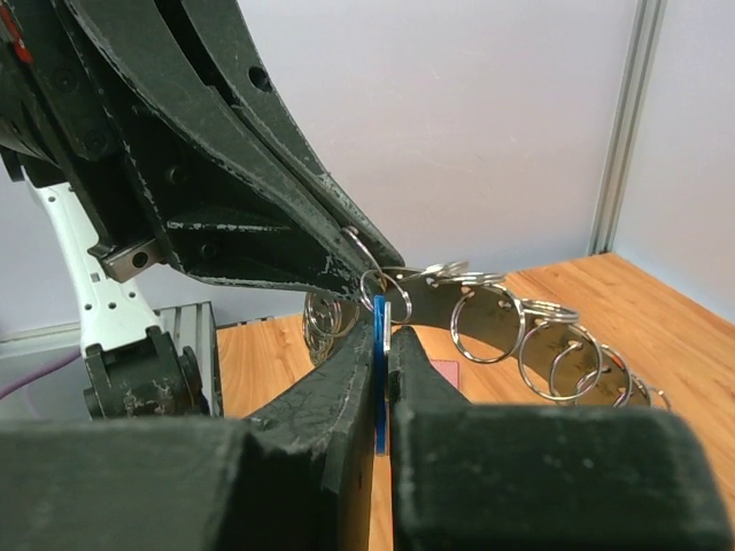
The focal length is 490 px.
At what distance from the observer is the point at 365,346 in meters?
0.12

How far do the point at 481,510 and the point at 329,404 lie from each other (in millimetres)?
58

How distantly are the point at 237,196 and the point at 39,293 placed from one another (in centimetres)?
67.0

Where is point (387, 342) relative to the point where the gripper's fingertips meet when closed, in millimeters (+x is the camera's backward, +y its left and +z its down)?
(26, 0, 0)

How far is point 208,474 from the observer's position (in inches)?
1.30

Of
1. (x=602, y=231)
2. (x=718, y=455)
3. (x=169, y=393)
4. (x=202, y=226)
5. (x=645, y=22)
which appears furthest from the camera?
(x=602, y=231)

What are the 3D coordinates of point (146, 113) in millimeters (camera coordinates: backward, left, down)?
(-154, 67, -49)

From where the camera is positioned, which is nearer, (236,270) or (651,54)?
(236,270)

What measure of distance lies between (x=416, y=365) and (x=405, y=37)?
67.2cm

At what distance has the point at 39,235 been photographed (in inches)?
26.32

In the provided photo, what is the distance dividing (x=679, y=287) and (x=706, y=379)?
0.765 ft

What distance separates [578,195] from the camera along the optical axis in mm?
872

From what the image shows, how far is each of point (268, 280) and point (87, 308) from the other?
0.33m

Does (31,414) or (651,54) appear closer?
(31,414)

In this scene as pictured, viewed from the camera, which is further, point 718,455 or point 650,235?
point 650,235

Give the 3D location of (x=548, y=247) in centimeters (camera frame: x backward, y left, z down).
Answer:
(-90.4, -34.2, -5.3)

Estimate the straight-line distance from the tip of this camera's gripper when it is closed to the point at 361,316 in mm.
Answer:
15

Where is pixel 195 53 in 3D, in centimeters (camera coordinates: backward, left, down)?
(-15.2, 5.1, -6.7)

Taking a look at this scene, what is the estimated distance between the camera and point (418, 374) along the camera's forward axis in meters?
0.10

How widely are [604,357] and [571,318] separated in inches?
0.54

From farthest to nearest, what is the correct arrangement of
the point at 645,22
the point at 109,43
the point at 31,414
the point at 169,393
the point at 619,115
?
1. the point at 619,115
2. the point at 645,22
3. the point at 31,414
4. the point at 169,393
5. the point at 109,43

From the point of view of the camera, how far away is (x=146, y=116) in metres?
0.15

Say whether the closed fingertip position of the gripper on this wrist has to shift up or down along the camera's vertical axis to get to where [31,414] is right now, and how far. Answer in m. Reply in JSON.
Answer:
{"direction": "down", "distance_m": 0.139}

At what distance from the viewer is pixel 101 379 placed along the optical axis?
41.1 cm

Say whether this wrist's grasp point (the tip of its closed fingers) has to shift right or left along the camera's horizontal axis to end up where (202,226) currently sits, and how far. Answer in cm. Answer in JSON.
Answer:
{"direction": "left", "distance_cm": 6.0}

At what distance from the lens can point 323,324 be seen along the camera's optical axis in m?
0.18

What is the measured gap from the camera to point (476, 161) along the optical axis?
31.05 inches
